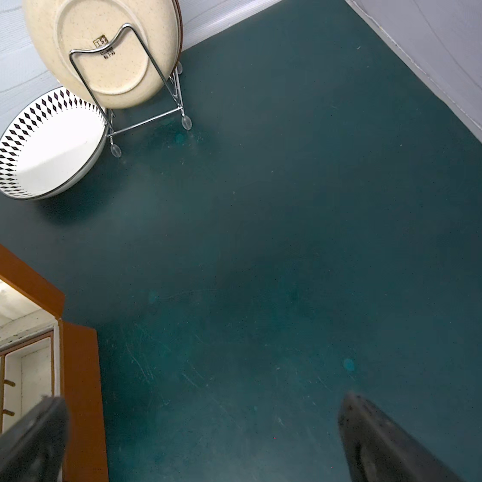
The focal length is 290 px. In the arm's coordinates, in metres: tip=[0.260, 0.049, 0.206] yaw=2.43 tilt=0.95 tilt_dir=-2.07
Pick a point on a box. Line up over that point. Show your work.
Box: pixel (84, 401)
Going straight down, the gripper lands at: (262, 408)
Gap right in the picture ≈ -0.170 m
Gap up in the picture ≈ 0.004 m
Picture right, in the arm's axes = (cos(yaw), sin(yaw)) = (cos(2.43), sin(2.43)) = (-0.757, 0.653)
Picture up, in the arm's axes = (-sin(yaw), cos(yaw)) = (-0.653, -0.757)
Move = gap right · picture right + gap up · picture up = -0.170 · (-0.757, 0.653) + 0.004 · (-0.653, -0.757) = (0.126, -0.114) m
New position = tip + move = (0.260, 0.049) + (0.126, -0.114) = (0.386, -0.065) m
Distance to move = √(0.126² + (-0.114)²) = 0.170 m
Lined up before moving (within 0.02 m)? 0.170 ≥ 0.02, so no
